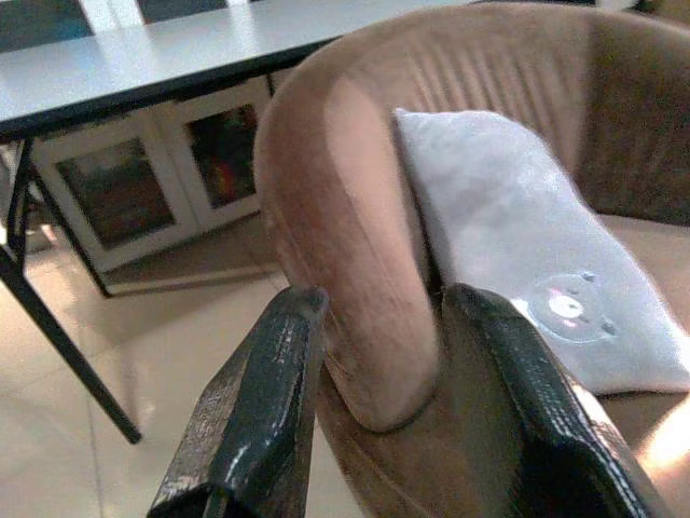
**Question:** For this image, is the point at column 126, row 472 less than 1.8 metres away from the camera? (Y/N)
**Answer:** Y

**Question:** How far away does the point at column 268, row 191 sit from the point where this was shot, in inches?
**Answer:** Maybe 19.0 inches.

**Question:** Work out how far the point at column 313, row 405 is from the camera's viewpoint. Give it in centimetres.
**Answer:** It's roughly 7.4 centimetres from the lens.

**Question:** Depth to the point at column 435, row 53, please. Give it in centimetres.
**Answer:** 67.1 centimetres from the camera.

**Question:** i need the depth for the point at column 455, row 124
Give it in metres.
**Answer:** Roughly 0.589 metres.

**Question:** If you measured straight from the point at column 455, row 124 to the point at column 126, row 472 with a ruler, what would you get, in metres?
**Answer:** approx 0.926 metres

